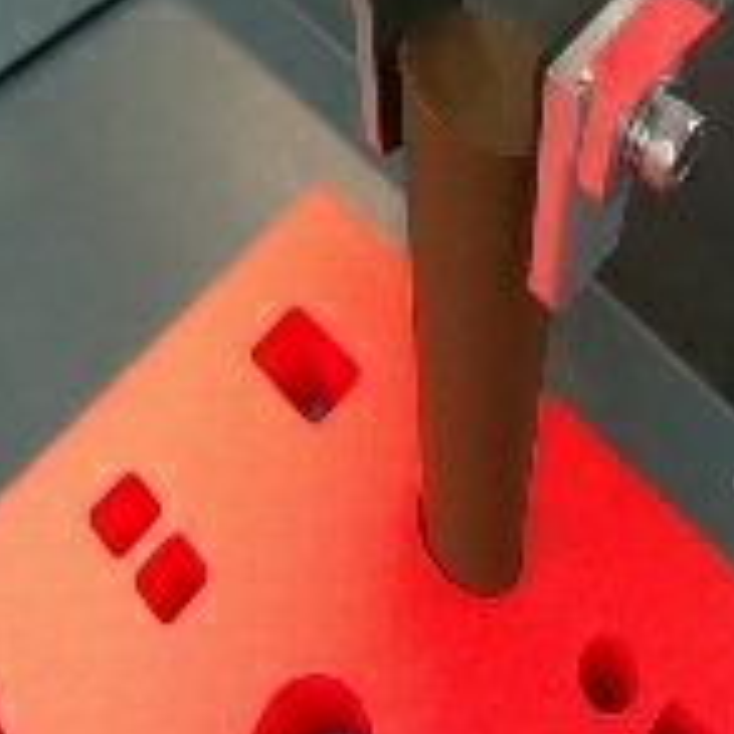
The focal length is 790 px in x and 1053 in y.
What's the z-distance of the peg at pixel 470,294 from the camera?
=> I'd estimate 15.2 centimetres.
Along the viewing direction, how far away is point 304,103?
=> Roughly 40.9 centimetres from the viewpoint.
Camera-wise, point 635,625 or point 424,7, which is closer?
=> Going with point 424,7.
Depth estimate for point 379,706, please.
=> 23.1 centimetres.
